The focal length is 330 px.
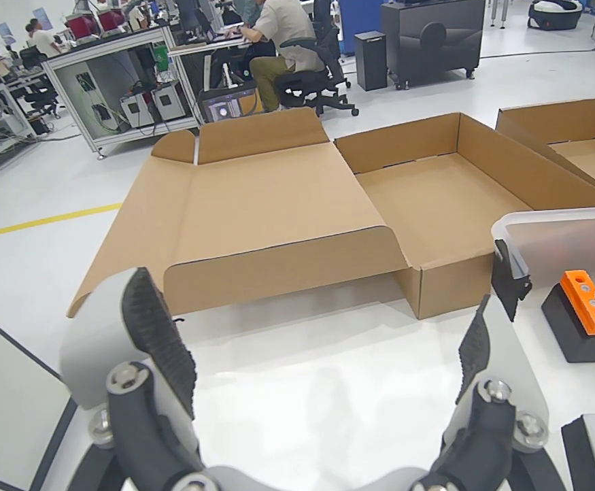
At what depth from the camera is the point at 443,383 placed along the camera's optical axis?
24.8 centimetres

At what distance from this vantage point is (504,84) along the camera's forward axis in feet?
9.614

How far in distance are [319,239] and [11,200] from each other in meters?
3.558

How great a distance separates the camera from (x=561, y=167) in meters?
0.342

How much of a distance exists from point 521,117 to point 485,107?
2.584m

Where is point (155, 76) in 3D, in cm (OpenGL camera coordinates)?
(-138.1, 163.8, -336.2)

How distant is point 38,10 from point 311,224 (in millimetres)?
7094

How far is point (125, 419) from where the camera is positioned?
0.233ft

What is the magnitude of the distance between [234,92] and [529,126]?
102.93 inches

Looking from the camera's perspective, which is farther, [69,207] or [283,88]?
[283,88]

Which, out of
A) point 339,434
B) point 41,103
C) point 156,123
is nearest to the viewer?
point 339,434

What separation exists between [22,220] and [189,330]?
2844 millimetres

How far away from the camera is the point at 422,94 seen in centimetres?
308.8

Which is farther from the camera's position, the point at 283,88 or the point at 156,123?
the point at 156,123

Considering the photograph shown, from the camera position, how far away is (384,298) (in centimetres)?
32.9

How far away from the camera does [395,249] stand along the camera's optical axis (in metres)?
0.254

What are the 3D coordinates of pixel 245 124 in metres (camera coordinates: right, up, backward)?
(-0.073, 0.171, -0.484)

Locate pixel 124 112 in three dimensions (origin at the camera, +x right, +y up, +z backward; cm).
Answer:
(-157.1, 120.5, -312.9)

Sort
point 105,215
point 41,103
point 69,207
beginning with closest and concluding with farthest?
point 105,215, point 69,207, point 41,103

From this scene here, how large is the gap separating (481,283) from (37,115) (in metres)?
5.987

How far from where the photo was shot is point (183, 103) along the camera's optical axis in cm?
309.1

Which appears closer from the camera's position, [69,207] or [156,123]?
[69,207]

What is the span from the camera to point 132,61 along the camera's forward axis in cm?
321.7
